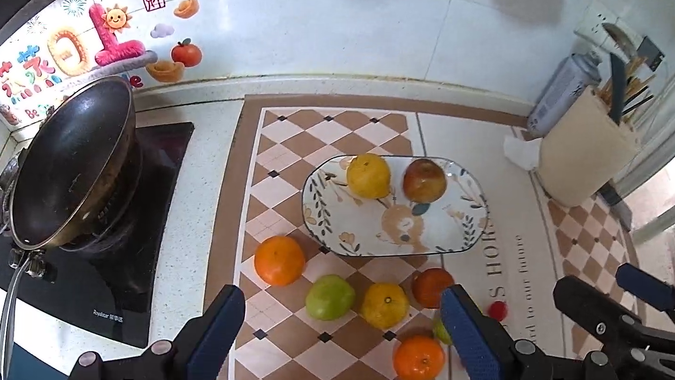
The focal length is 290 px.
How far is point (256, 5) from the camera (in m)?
0.34
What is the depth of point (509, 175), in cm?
46.3
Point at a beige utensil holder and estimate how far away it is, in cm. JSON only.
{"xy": [584, 152], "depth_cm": 34.6}
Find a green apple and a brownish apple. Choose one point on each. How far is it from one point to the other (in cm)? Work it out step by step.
Green apple: pixel (329, 297), depth ≈ 31.5 cm
Brownish apple: pixel (425, 180), depth ≈ 37.4 cm
Difference across the image ≈ 18.6 cm
Depth difference = 37.4 - 31.5 = 5.9 cm
Distance = √(difference across the image² + depth difference²) = √(18.6² + 5.9²) = 19.5 cm
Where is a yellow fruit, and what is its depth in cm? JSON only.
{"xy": [368, 175], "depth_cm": 37.0}
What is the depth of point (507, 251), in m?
0.40
